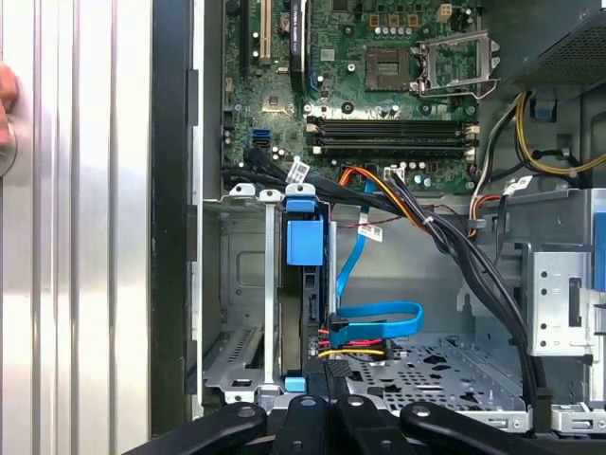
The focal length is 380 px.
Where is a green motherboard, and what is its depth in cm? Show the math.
Position in the image: (379, 85)
Edges: (224, 94), (472, 97)
Apparent size = √((472 - 224)² + (97 - 94)²) = 248 px
Real size ≈ 23.8 cm
Distance from the camera = focal length × real size / apparent size = 380 × 23.8 / 248 = 36.5 cm
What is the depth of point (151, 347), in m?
0.21
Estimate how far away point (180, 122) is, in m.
0.20
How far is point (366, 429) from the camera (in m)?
0.10
